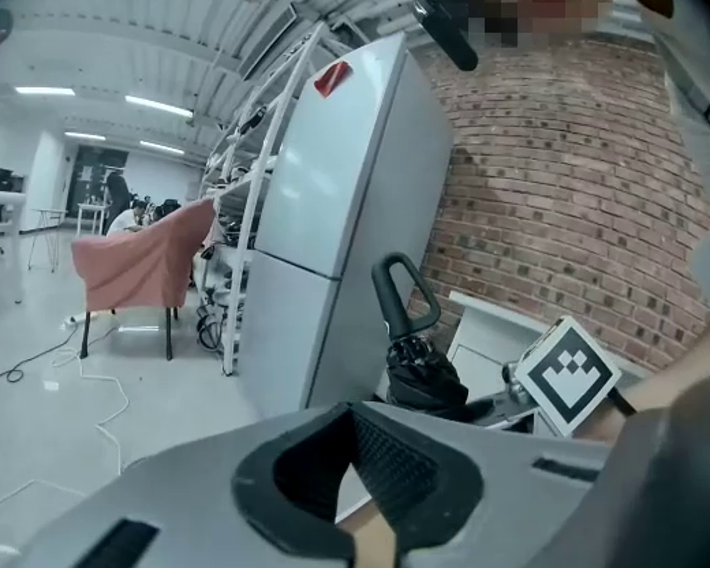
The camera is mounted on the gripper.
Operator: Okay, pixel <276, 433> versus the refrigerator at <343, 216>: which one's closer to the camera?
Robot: pixel <276, 433>
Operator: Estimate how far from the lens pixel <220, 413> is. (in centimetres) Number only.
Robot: 67.4
